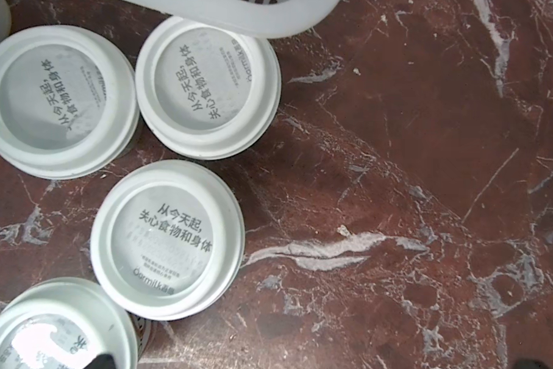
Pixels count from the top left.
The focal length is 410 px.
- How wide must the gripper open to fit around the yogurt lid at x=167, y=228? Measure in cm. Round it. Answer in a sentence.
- The real width of the yogurt lid at x=167, y=228 is roughly 7 centimetres.
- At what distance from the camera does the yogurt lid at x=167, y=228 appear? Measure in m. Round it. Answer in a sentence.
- The camera is separated from the yogurt lid at x=167, y=228 by 0.20 metres.
